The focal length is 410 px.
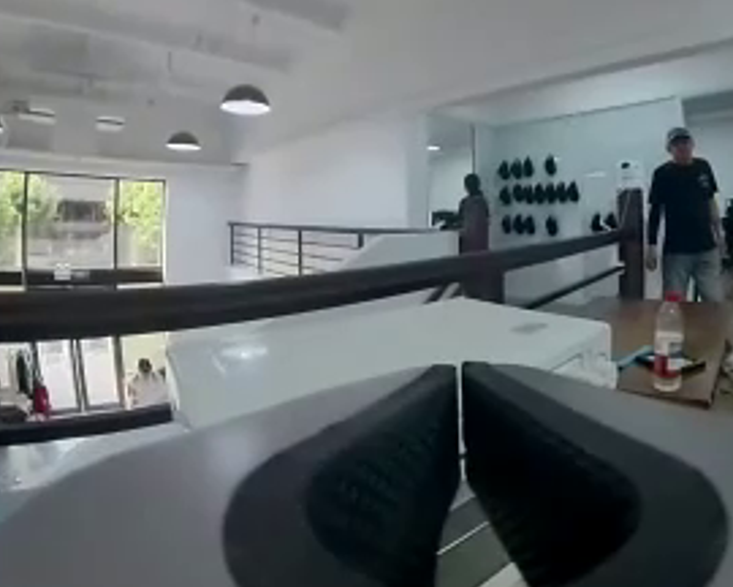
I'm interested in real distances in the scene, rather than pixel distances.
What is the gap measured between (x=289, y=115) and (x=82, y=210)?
12.008 feet

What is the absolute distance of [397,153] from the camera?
4097mm

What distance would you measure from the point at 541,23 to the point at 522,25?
17.5 centimetres

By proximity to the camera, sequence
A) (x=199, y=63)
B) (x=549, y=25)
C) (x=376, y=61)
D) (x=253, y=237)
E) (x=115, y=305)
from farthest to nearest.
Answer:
(x=253, y=237) → (x=199, y=63) → (x=376, y=61) → (x=549, y=25) → (x=115, y=305)

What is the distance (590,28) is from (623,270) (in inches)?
66.63

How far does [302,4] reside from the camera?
3835mm

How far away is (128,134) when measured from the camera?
570.7cm

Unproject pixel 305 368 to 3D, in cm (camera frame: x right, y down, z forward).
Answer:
(-6.0, 7.4, 42.6)

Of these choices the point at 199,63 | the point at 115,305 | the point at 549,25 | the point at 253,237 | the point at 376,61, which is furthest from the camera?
the point at 253,237

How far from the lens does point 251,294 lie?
0.920m

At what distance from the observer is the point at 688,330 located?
47.01 inches

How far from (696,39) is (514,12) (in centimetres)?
148.3

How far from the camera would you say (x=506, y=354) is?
408 mm

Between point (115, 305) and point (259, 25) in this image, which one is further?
point (259, 25)

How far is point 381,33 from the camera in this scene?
3803 millimetres

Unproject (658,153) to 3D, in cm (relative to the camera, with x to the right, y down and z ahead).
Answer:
(305.9, -130.3, 342.6)

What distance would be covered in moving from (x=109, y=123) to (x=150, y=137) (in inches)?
29.41

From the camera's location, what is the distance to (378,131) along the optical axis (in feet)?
14.005

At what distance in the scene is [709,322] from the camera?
1.222m

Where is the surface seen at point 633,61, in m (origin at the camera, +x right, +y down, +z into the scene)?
(1.721, -1.413, 1.961)

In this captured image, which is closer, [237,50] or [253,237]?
[237,50]

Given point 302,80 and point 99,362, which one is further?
point 99,362

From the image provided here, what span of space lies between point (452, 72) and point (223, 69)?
373.6cm
